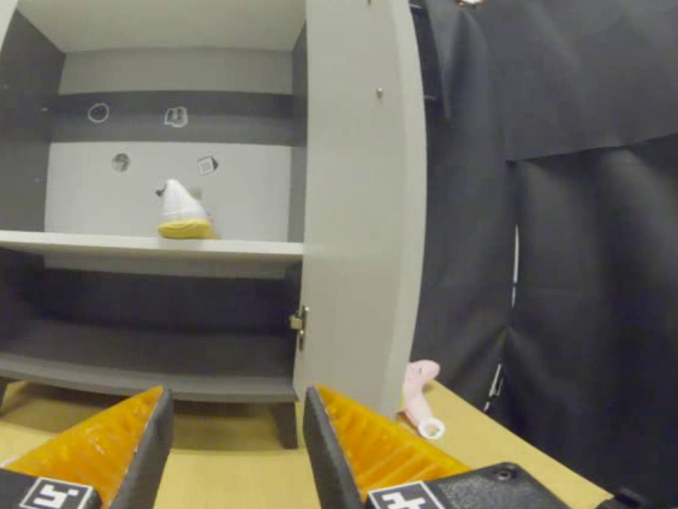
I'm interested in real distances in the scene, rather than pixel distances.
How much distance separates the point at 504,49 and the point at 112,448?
143.9cm

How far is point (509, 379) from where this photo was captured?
1153mm

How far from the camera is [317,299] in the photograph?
0.393 meters

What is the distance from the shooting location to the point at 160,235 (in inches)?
16.80

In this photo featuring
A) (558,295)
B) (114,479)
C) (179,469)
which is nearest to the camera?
(114,479)

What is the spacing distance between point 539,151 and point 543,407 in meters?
0.849

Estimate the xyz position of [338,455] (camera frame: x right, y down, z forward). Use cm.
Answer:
(0.4, 6.5, 9.7)

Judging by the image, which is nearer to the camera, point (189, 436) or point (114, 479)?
point (114, 479)

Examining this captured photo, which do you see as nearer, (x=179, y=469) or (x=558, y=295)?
(x=179, y=469)

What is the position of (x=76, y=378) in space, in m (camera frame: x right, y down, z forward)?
(-0.313, 0.183, 0.374)

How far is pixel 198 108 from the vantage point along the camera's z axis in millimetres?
664

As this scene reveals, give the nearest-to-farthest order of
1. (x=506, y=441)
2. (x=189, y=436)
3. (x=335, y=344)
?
(x=335, y=344) → (x=189, y=436) → (x=506, y=441)

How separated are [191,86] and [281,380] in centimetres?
63.2

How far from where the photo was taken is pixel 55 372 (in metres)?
0.372

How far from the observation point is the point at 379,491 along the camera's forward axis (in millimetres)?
75

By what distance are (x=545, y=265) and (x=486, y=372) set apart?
443 mm

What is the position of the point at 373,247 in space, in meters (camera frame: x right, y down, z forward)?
(0.024, -0.006, 0.270)

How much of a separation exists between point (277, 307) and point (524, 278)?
82.3cm

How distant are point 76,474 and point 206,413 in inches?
21.82

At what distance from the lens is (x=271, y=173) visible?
2.344ft

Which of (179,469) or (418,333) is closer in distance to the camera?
(179,469)

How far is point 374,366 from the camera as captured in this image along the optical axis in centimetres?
25.1

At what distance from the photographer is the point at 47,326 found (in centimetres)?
51.6
